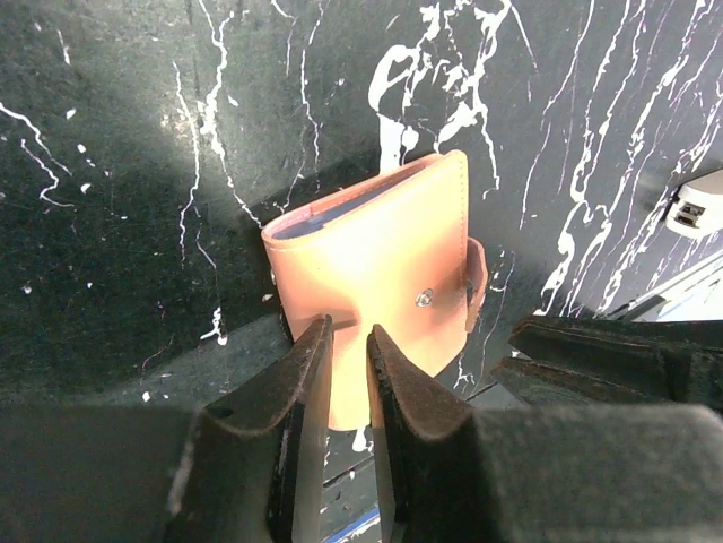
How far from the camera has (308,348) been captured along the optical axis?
115mm

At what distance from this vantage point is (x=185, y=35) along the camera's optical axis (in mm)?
100

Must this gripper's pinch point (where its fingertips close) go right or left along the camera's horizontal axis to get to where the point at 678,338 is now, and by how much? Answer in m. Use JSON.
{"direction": "right", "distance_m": 0.099}

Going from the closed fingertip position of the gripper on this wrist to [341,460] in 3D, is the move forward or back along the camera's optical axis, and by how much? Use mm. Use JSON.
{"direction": "forward", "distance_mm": 92}

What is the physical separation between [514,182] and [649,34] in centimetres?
9.7

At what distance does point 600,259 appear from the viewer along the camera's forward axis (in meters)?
0.31

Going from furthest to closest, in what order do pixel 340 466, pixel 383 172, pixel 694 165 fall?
1. pixel 694 165
2. pixel 340 466
3. pixel 383 172

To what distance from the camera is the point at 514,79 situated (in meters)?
0.17

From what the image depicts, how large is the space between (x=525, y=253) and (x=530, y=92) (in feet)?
0.31

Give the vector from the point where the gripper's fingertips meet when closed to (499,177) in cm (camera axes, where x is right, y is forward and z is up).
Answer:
(6.6, 4.6, 6.2)

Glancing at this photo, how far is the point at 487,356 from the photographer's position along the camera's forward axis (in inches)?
11.17

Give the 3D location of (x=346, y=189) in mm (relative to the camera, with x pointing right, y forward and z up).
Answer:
(-2, 145, 28)

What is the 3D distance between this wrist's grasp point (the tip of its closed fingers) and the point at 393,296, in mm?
20

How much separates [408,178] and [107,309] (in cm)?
9.6

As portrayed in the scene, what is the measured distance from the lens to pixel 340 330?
150 mm

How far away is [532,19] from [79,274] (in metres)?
0.17

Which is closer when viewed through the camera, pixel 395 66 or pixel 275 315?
pixel 395 66

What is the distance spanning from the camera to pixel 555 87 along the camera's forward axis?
18.7cm

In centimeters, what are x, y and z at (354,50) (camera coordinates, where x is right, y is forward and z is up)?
(0.0, 12.5, 6.4)

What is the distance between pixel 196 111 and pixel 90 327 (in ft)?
0.21

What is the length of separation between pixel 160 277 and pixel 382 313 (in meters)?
0.07

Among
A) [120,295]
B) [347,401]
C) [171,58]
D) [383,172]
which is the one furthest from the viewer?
[347,401]

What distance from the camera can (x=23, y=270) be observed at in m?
0.10

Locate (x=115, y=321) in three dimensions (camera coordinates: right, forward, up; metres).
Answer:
(-0.067, 0.124, -0.013)

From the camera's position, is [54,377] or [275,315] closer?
[54,377]

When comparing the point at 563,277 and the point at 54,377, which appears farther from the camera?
the point at 563,277

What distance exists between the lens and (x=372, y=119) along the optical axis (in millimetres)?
141
